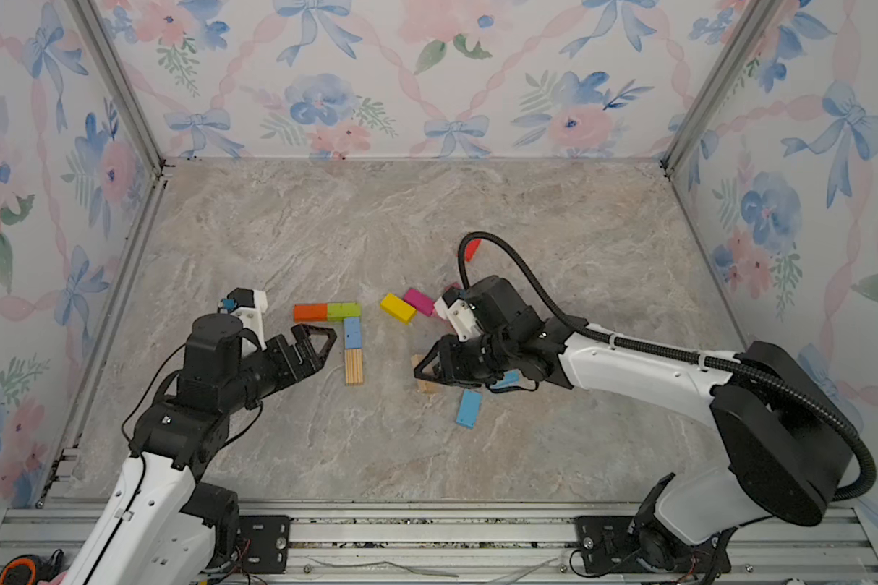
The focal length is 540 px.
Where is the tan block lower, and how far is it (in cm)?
(353, 358), 92.3 cm
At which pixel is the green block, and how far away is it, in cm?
(336, 311), 98.2 cm
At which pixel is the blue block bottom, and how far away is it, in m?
(472, 403), 0.884 m
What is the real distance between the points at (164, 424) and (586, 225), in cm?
88.8
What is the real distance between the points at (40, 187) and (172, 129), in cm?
38.1
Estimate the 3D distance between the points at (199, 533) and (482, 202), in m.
0.799
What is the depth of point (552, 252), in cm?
108.5
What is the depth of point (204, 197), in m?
1.173
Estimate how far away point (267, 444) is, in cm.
85.0
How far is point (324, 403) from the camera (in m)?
0.890
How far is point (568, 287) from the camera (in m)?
1.036
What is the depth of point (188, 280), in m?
1.038
